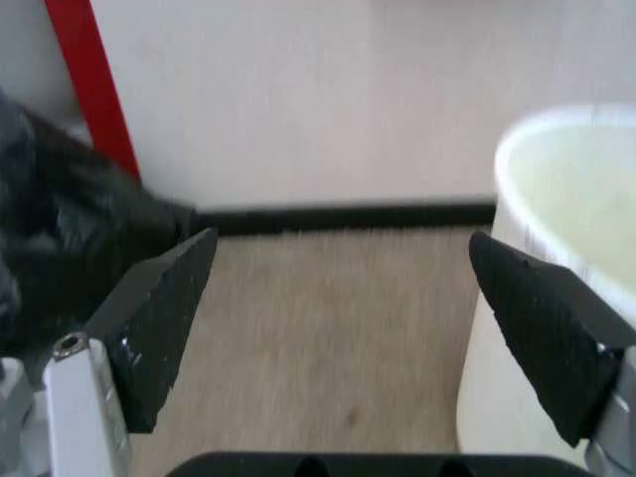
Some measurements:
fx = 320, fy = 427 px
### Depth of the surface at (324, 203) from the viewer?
Roughly 63.3 cm.

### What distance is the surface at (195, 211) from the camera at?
Roughly 63.4 cm.

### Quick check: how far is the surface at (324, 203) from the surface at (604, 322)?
Roughly 56.4 cm.

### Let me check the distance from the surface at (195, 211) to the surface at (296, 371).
Roughly 32.6 cm.

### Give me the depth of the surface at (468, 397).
Roughly 35.9 cm.

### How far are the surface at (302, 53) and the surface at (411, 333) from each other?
Roughly 37.1 cm.

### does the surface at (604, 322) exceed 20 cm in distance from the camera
No.

